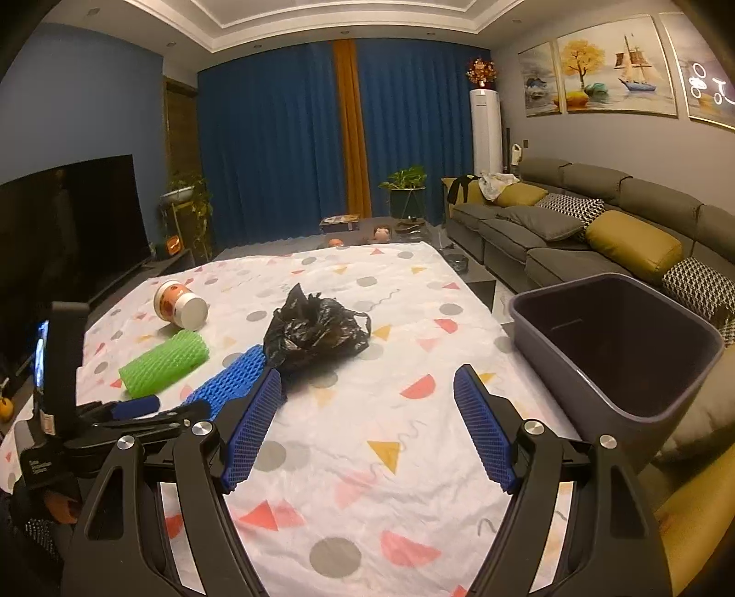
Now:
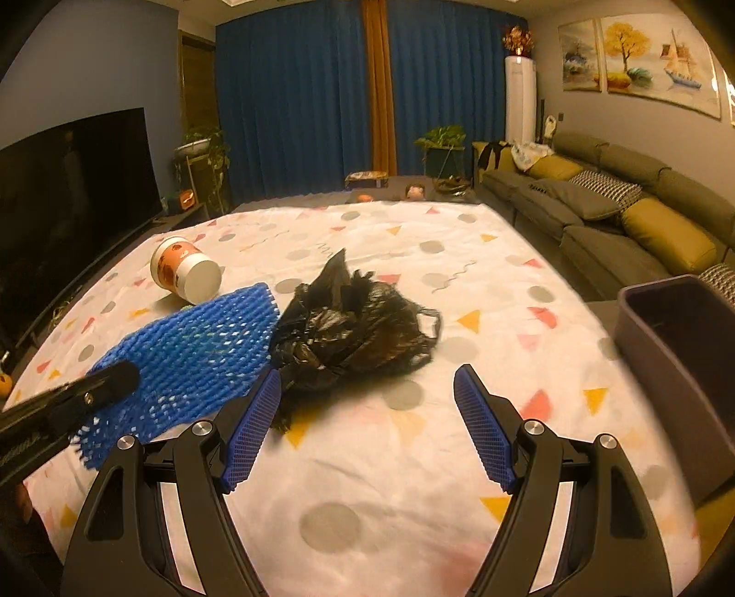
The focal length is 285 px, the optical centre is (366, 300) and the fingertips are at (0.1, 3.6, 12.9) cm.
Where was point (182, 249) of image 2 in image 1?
[177, 289]
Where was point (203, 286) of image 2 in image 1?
[195, 317]
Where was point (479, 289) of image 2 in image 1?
[396, 309]
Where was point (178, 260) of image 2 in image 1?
[175, 297]
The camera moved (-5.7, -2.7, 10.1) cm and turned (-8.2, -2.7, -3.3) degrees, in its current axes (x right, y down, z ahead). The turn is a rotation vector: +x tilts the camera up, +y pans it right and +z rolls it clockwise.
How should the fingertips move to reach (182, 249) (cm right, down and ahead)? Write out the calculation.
Same point in image 1: (177, 289)
Lens distortion: too large to triangulate
Depth by eye ≈ 26.8 cm
Right of the camera ≈ -20.8 cm
Down from the camera ≈ -5.7 cm
Offset = (right, down, depth) - fingertips = (-20.8, -5.7, 26.8) - (0.1, 3.6, 12.9) = (-20.9, -9.3, 13.9) cm
Between the fingers? no
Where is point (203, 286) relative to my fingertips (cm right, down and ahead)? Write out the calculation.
Same point in image 1: (195, 317)
Lens distortion: too large to triangulate
Depth by eye ≈ 27.2 cm
Right of the camera ≈ -17.6 cm
Down from the camera ≈ -1.5 cm
Offset = (right, down, depth) - fingertips = (-17.6, -1.5, 27.2) - (0.1, 3.6, 12.9) = (-17.7, -5.1, 14.3) cm
Between the fingers? no
